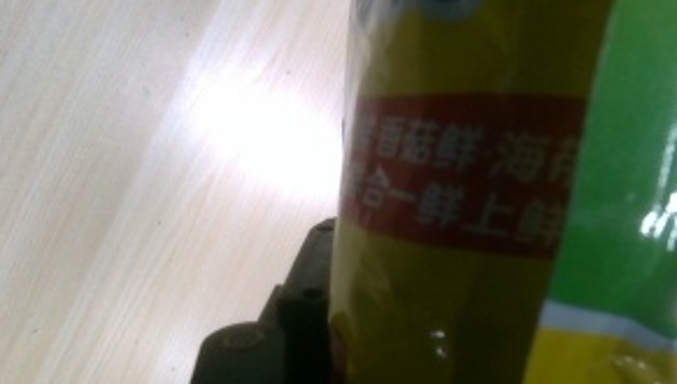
Operator: Please compute the straight-line distance between the yellow-green seasoning pouch at 512,175 and point 517,108. Give it in cm.
Robot: It's about 0.7cm.
Operator: is point 80,112 nearer to camera compared to the yellow-green seasoning pouch at 512,175
Answer yes or no.
Robot: No
Operator: From the camera, how far is point 517,108, in cm?
Robot: Looks like 4.9cm.
Operator: Find the depth of point 189,136. Give it in cm.
Robot: It's 29.8cm away.
Operator: Please tell me the depth of point 215,52 as seen from the camera. Give it in cm.
Robot: Somewhere near 28.6cm.
Operator: Say the depth of point 291,296. Give it in cm.
Robot: 8.5cm from the camera.
